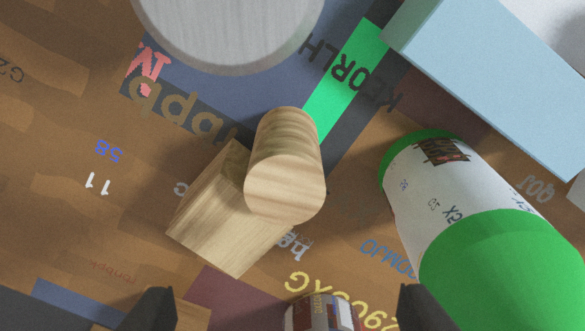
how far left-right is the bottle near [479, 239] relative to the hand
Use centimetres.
7.8 centimetres to the right, roughly.
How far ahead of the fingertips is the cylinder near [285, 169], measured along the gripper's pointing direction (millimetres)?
The cylinder near [285, 169] is 70 millimetres ahead.
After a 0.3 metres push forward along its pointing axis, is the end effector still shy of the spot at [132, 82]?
nope
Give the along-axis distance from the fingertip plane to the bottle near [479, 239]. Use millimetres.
The bottle near [479, 239]: 30 millimetres.
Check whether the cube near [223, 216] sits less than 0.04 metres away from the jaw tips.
nope
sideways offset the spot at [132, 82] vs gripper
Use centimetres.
From here, 9.7 centimetres to the left.
